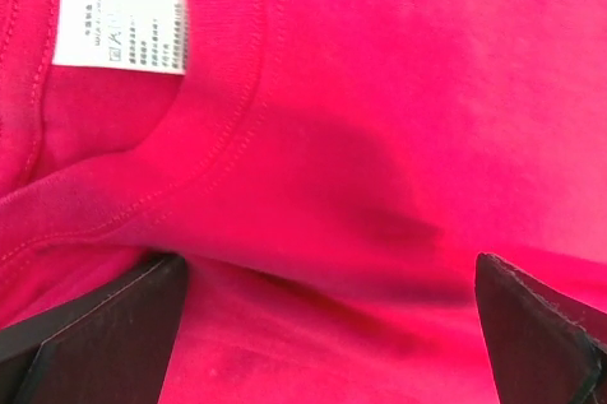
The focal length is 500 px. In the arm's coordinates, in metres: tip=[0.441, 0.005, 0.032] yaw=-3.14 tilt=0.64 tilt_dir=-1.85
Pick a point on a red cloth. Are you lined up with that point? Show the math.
Red cloth: at (448, 68)
Going straight down, the gripper lands at: (326, 256)
Error right in the image ≈ 0.038 m
Error up in the image ≈ 0.058 m
Image right, in the arm's axes = (cos(yaw), sin(yaw)) = (cos(-3.14), sin(-3.14)) = (-1.000, -0.002)
Image up, in the arm's axes = (-sin(yaw), cos(yaw)) = (0.002, -1.000)
Move = error right * image right + error up * image up = 0.038 * (-1.000, -0.002) + 0.058 * (0.002, -1.000) = (-0.038, -0.058) m
Target = tip + move = (0.441, 0.005) + (-0.038, -0.058) = (0.403, -0.053) m
Length of the move = sqrt((-0.038)^2 + (-0.058)^2) = 0.069 m
Lined up (within 0.02 m)? 0.069 >= 0.02, so no
